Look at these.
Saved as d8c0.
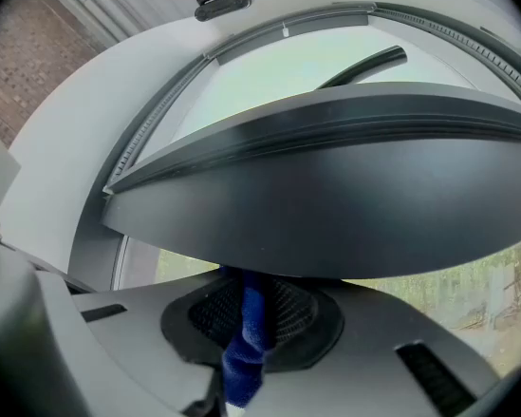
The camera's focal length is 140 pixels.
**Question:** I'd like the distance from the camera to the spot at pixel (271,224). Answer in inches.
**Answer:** 3.4 inches

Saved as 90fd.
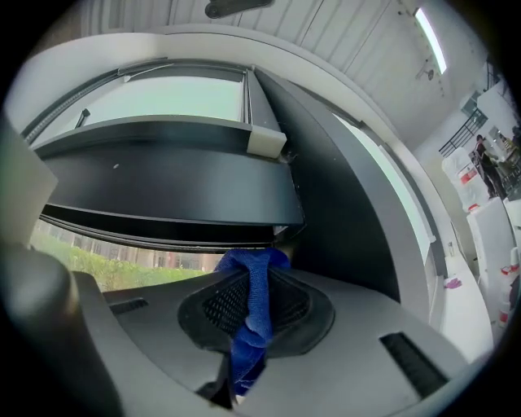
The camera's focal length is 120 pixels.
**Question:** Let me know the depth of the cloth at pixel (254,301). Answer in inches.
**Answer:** 3.8 inches

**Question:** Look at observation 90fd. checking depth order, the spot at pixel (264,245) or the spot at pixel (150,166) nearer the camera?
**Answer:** the spot at pixel (150,166)

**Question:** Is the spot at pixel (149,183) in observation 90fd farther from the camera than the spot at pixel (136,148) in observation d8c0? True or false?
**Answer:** false

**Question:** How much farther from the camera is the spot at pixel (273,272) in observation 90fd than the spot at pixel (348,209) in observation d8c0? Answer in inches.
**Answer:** 1.0 inches

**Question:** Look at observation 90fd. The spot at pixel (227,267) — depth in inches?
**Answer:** 4.0 inches

